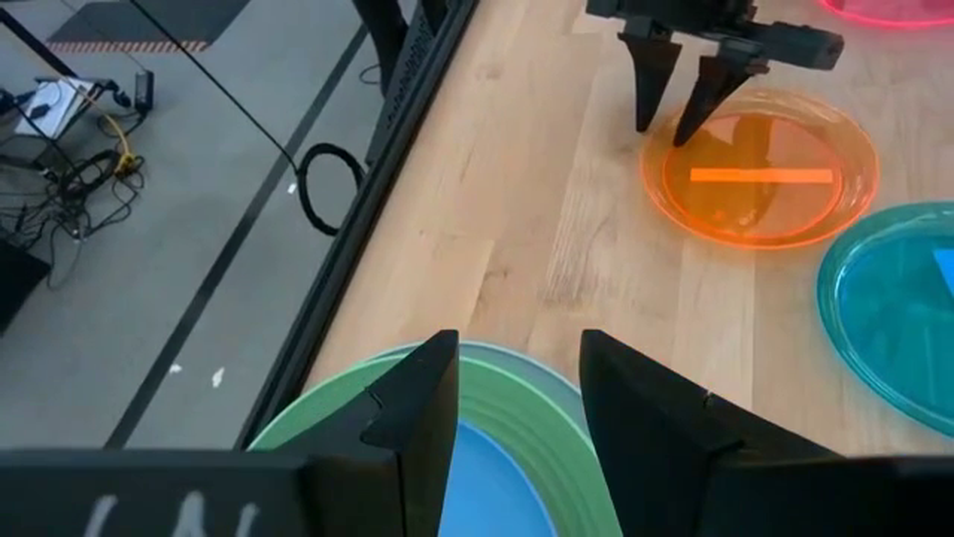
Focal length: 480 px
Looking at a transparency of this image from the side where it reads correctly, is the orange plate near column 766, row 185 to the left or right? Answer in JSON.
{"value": "right"}
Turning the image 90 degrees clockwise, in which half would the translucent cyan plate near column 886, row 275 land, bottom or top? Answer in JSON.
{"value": "bottom"}
